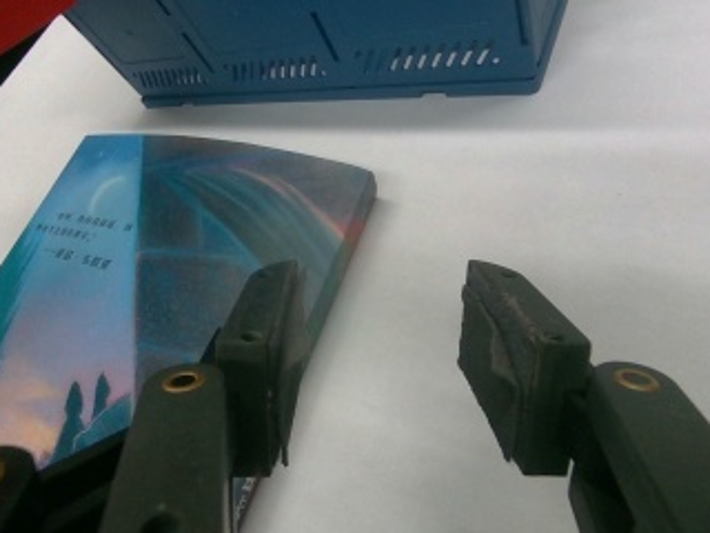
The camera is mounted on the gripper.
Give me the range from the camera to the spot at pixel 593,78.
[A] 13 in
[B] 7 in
B
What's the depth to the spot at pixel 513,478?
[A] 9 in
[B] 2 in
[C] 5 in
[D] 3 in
C
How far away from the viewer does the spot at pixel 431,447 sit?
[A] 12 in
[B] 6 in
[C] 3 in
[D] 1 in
B
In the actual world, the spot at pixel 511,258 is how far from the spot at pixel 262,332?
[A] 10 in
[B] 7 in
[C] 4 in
C
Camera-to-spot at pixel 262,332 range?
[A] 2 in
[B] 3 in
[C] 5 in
B
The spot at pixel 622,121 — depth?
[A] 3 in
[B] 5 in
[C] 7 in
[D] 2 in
C
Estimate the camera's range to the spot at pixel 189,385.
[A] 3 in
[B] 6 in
A
